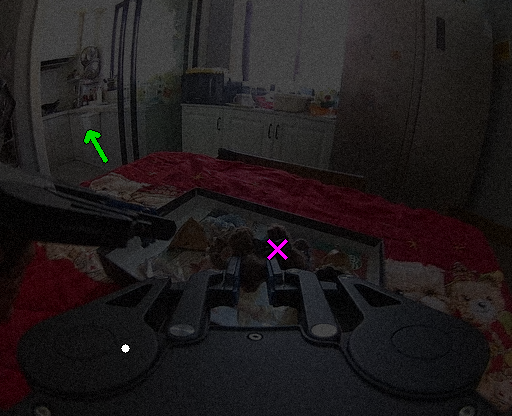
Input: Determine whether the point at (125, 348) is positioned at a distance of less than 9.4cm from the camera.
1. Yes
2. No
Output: 1
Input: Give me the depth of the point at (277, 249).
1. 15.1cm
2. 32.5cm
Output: 1
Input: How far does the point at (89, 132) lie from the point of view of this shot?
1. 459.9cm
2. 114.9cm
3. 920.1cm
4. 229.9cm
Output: 4
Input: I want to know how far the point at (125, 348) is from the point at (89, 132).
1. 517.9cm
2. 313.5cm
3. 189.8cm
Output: 2
